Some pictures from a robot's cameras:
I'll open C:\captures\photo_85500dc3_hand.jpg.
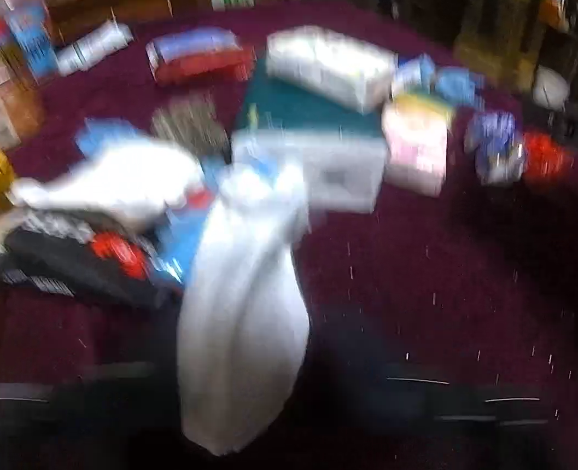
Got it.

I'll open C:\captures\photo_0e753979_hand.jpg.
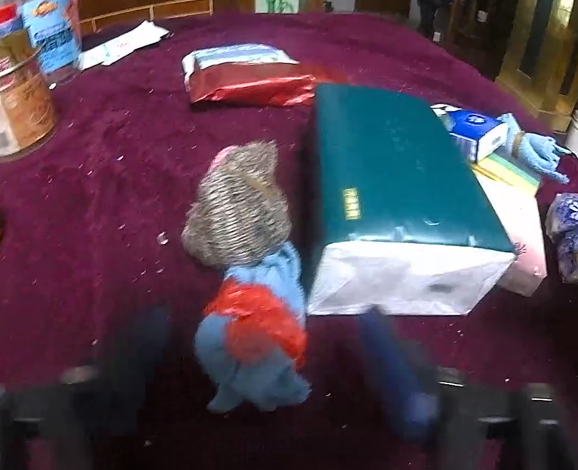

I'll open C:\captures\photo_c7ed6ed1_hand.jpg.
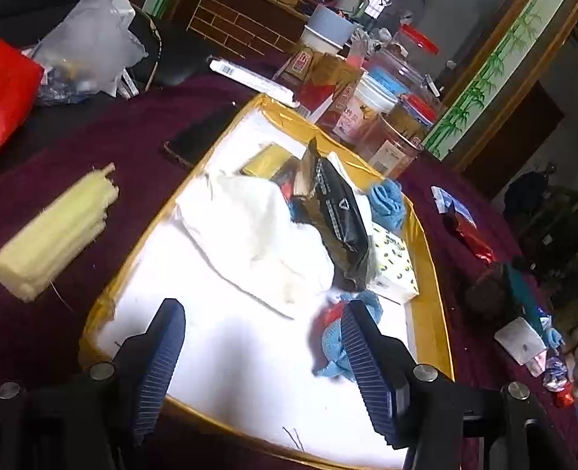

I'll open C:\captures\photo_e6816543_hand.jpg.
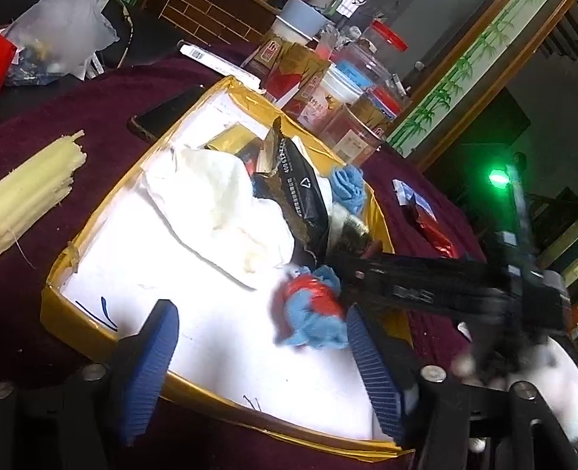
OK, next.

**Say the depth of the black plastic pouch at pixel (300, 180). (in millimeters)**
280 millimetres.

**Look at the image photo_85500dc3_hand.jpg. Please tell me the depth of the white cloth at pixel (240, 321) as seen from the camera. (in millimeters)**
89 millimetres.

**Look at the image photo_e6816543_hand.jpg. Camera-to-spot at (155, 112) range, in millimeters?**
276 millimetres.

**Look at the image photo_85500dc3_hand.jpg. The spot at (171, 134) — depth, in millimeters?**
180 millimetres.

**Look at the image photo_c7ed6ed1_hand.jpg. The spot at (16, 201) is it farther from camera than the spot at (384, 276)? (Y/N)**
N.

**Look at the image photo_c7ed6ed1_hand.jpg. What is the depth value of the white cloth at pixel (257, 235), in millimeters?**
222 millimetres.

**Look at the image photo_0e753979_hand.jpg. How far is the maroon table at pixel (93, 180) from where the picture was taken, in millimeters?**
207 millimetres.

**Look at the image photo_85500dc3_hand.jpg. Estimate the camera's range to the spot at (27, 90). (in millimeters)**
242 millimetres.

